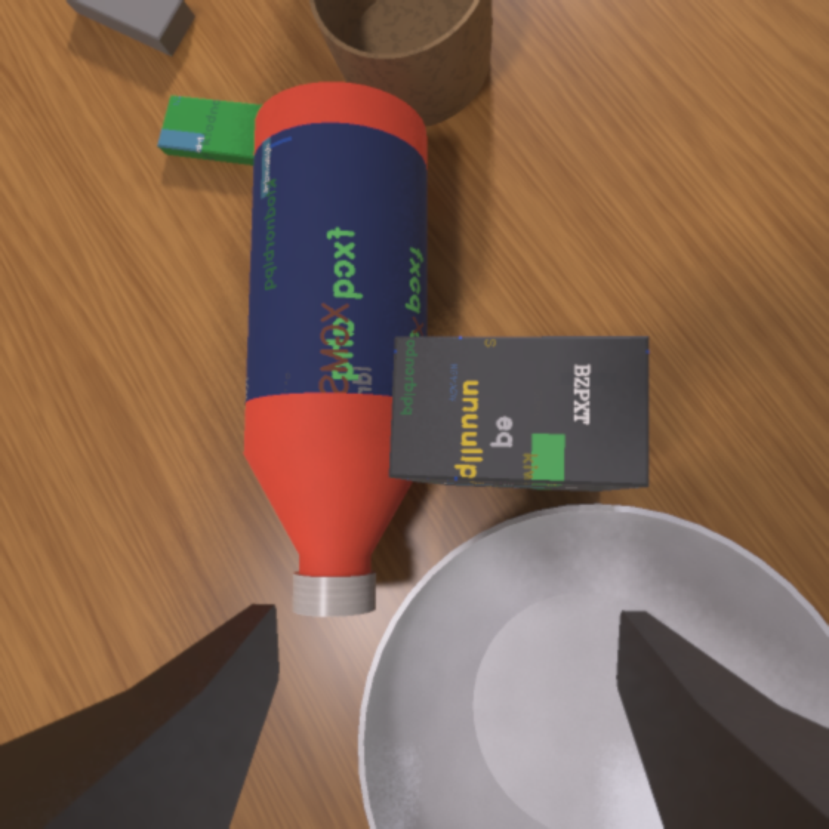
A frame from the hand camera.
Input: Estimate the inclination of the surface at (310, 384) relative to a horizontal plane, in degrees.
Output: 2°
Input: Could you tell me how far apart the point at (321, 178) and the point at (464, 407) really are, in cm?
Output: 11.0 cm
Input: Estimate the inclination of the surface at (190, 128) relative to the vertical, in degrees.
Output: 90°
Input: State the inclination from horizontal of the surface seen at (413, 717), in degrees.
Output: 47°
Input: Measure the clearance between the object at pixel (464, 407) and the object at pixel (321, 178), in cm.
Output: 0.4 cm
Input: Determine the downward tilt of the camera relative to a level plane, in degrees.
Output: 77°
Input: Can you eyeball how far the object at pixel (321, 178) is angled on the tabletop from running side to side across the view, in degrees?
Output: 90°
